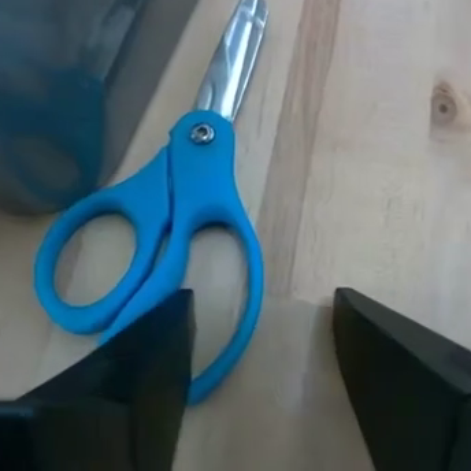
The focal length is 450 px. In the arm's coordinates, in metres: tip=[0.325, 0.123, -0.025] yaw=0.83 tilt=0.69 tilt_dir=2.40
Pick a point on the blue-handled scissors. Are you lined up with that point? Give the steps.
Blue-handled scissors: pixel (171, 238)
Spot straight below the gripper: (266, 306)
Offset right in the image ≈ -0.023 m
Offset up in the image ≈ 0.014 m
Image right, in the arm's axes = (cos(yaw), sin(yaw)) = (cos(0.83), sin(0.83)) = (0.675, 0.738)
Image up, in the arm's axes = (-sin(yaw), cos(yaw)) = (-0.738, 0.675)
Move = offset right × image right + offset up × image up = -0.023 × (0.675, 0.738) + 0.014 × (-0.738, 0.675) = (-0.026, -0.008) m
New position = tip + move = (0.325, 0.123) + (-0.026, -0.008) = (0.299, 0.115) m
Distance to move = √((-0.026)² + (-0.008)²) = 0.027 m
Lined up (within 0.02 m)? 0.027 ≥ 0.02, so no
